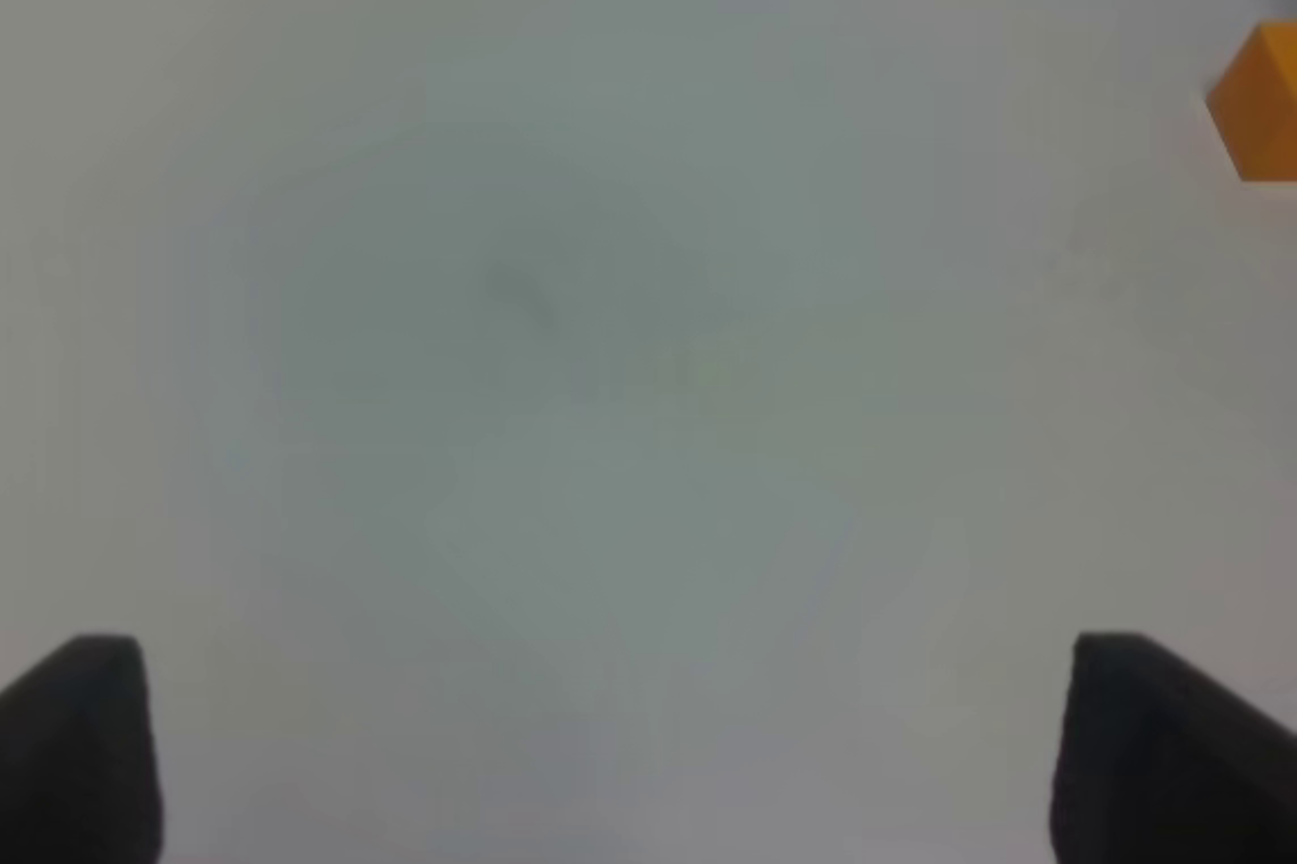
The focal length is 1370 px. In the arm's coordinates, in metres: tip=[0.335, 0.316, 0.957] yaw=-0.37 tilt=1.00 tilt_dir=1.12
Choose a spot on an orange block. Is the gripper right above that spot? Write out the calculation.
Orange block: at (1255, 98)
Spot straight below the gripper: below the image
Error right in the image ~ 0.260 m
Error up in the image ~ 0.295 m
Image right, in the arm's axes = (cos(yaw), sin(yaw)) = (cos(-0.37), sin(-0.37)) = (0.932, -0.362)
Image up, in the arm's axes = (-sin(yaw), cos(yaw)) = (0.362, 0.932)
Move = error right * image right + error up * image up = 0.260 * (0.932, -0.362) + 0.295 * (0.362, 0.932) = (0.349, 0.181) m
Target = tip + move = (0.335, 0.316) + (0.349, 0.181) = (0.684, 0.497) m
Length of the move = sqrt(0.349**2 + 0.181**2) = 0.393 m
Lined up (within 0.02 m)? 0.393 >= 0.02, so no
